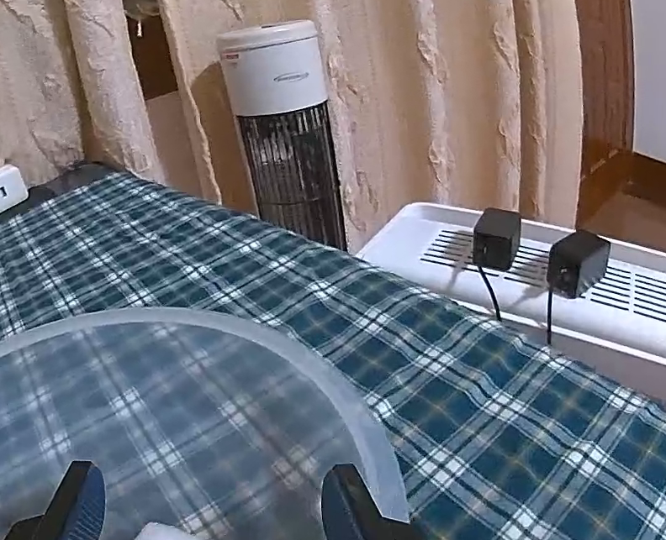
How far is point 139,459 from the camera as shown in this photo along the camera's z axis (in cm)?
18.2

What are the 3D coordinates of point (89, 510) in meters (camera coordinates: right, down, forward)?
(-0.050, 0.051, 0.092)

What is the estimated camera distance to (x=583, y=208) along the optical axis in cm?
187.2

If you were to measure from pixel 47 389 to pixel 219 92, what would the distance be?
0.484 meters

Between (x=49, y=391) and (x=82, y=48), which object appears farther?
(x=82, y=48)

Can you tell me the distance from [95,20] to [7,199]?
22.7cm

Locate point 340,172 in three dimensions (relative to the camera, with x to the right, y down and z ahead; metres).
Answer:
(0.013, -0.128, 0.678)

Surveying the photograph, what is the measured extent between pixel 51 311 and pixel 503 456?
0.266 meters

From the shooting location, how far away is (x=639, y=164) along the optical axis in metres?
2.073

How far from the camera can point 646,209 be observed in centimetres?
198.1

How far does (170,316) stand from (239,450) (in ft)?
0.220

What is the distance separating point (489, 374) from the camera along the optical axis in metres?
0.202

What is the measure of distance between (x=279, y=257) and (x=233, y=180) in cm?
37.1

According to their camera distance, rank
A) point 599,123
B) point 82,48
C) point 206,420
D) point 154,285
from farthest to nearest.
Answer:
point 599,123 > point 82,48 > point 154,285 > point 206,420

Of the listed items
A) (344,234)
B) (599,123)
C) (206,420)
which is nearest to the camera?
(206,420)

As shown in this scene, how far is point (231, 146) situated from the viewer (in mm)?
630

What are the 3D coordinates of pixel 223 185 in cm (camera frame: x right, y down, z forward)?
(-13.6, -10.9, 64.2)

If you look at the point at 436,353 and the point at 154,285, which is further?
the point at 154,285

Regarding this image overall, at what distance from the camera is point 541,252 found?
0.524m

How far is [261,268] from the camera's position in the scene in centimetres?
29.7

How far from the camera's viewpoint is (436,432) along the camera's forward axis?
0.591 feet

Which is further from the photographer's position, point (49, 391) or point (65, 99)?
point (65, 99)

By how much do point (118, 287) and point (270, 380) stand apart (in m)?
0.141
